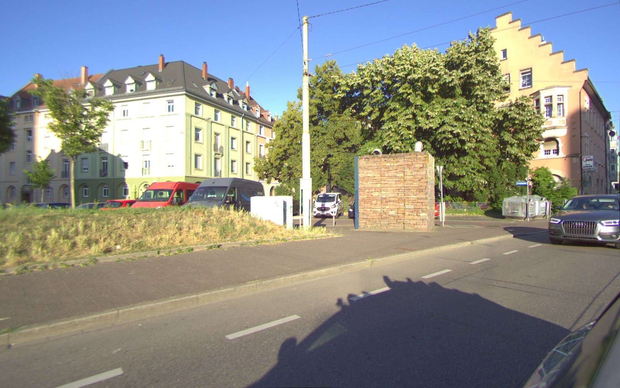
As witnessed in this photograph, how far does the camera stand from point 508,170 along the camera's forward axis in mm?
26345

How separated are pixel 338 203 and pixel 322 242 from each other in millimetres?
16483

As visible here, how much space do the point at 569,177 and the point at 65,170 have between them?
57490 mm

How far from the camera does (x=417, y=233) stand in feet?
41.6

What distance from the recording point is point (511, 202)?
887 inches

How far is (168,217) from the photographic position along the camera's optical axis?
925 cm

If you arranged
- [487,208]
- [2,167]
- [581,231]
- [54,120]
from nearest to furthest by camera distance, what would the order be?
1. [581,231]
2. [54,120]
3. [487,208]
4. [2,167]

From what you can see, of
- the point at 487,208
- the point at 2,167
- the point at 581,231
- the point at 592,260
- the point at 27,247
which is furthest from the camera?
the point at 2,167

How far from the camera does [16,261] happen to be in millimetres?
5904

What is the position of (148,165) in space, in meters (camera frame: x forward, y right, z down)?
(39.95, -19.57, -2.98)

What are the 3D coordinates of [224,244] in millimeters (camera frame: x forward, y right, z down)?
(8678, -2202, 1410)

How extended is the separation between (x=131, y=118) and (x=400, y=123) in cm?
3350

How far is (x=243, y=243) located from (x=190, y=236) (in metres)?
1.44

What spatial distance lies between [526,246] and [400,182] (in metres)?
6.25

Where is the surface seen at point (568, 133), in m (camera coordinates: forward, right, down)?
(30.27, 24.84, -5.16)

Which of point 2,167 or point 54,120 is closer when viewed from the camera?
point 54,120

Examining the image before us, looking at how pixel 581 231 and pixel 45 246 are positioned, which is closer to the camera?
pixel 45 246

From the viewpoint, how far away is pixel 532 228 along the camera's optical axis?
1483 cm

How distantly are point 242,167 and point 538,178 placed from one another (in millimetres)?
36628

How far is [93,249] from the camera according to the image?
22.6 feet

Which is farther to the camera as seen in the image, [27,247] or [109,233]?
[109,233]

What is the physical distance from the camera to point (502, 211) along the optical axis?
25966 millimetres

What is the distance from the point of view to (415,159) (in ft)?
48.4
